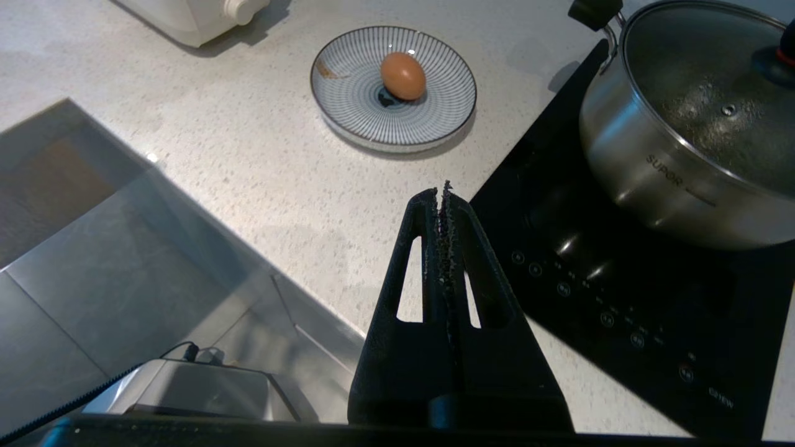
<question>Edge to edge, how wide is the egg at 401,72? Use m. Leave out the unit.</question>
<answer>0.047</answer>
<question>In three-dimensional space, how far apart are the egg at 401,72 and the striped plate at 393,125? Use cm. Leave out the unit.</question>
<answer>5.6</answer>
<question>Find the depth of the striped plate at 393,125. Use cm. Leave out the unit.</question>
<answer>43.6</answer>
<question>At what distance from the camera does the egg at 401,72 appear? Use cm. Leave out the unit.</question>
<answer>42.7</answer>
